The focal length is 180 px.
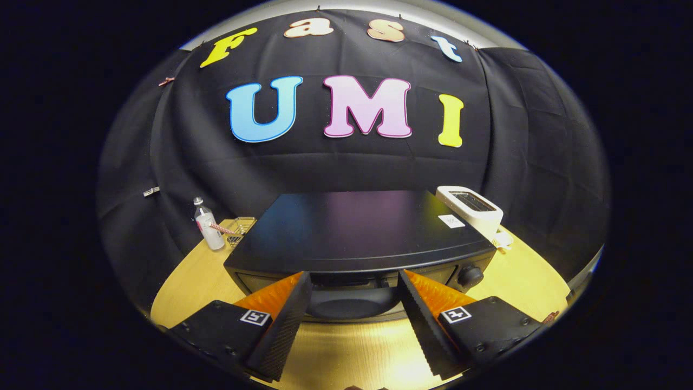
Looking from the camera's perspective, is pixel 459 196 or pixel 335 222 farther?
pixel 459 196

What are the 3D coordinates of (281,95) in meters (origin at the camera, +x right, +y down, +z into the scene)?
(-0.277, -0.482, 0.538)

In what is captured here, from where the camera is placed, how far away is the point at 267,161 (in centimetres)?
63.2

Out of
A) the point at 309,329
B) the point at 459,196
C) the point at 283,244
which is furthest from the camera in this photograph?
the point at 459,196

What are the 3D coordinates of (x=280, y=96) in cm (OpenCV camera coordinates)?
(-28.3, -48.0, 53.8)

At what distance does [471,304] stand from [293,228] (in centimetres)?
21.0

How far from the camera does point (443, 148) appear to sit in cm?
71.9

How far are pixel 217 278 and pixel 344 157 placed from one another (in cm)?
63.7

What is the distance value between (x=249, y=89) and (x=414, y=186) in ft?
2.893

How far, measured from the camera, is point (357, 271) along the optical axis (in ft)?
0.489

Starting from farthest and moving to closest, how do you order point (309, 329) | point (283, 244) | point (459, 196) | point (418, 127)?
point (418, 127) > point (459, 196) > point (309, 329) > point (283, 244)

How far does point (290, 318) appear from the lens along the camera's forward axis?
0.252 ft

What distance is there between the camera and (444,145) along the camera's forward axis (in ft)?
2.350

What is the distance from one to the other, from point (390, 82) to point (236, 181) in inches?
31.80

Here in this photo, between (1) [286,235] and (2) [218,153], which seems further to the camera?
(2) [218,153]

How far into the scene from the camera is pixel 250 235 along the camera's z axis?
0.648 ft

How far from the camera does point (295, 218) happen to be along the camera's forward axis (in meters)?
0.245

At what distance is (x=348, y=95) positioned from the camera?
0.581 m

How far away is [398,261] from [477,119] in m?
1.023

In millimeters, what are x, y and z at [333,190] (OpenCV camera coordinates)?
(-74, -53, 719)

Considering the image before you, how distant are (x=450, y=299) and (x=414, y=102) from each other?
80.9 cm

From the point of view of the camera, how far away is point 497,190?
0.791 m

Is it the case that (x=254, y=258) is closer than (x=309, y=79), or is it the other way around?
(x=254, y=258)
